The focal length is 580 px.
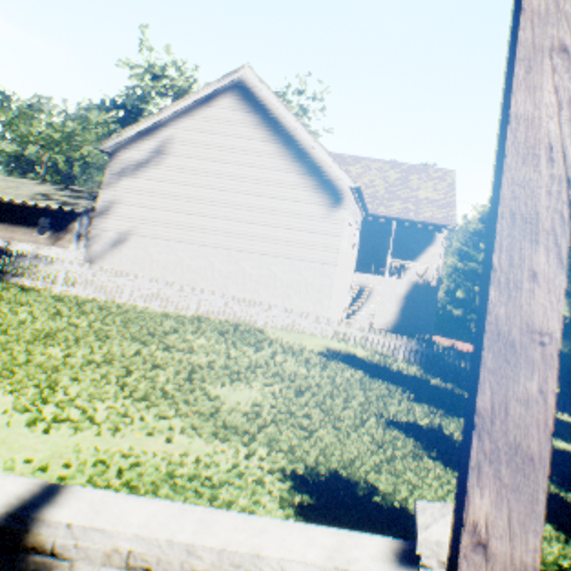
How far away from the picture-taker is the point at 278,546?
3062 mm

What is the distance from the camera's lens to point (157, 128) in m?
25.4

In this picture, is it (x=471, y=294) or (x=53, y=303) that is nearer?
(x=53, y=303)

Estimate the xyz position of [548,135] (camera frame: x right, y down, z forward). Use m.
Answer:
(0.59, -0.33, 1.20)

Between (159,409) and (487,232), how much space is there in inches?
356

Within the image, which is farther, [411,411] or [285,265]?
[285,265]

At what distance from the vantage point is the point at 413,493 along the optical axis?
880 cm

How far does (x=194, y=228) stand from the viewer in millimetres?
25111

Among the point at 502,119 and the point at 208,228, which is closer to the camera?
the point at 502,119

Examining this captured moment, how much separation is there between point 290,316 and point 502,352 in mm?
21116

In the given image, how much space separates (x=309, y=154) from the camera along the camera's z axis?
79.6 ft

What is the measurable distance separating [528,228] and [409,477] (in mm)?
8708

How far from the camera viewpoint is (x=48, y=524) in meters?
3.21

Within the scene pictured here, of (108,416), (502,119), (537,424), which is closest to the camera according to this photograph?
(537,424)

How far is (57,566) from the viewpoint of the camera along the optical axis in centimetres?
323

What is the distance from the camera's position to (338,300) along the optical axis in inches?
1080

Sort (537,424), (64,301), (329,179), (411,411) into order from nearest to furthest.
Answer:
(537,424) → (411,411) → (64,301) → (329,179)

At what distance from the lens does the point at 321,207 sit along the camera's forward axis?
2415 cm

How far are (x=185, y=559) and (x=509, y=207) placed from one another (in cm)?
252

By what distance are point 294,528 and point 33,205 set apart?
174ft

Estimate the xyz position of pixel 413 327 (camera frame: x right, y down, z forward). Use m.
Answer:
(7.29, 2.25, 33.27)

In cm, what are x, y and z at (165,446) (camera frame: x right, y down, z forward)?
(-145, 195, 849)

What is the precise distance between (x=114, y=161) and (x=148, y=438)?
19.4 metres
